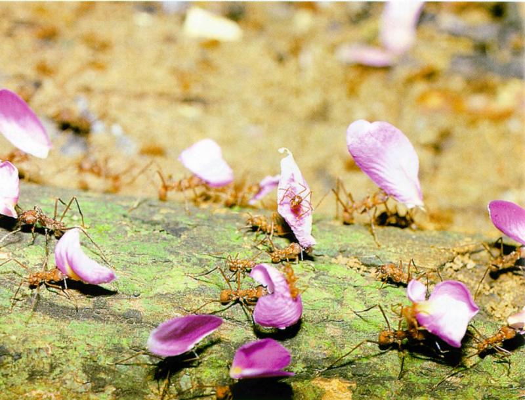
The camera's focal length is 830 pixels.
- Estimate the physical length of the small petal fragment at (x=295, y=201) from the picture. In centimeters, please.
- It comes to about 1.5 centimetres.
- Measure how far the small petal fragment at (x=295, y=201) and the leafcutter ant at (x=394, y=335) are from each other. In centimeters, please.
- About 2.3 centimetres, straight-line.
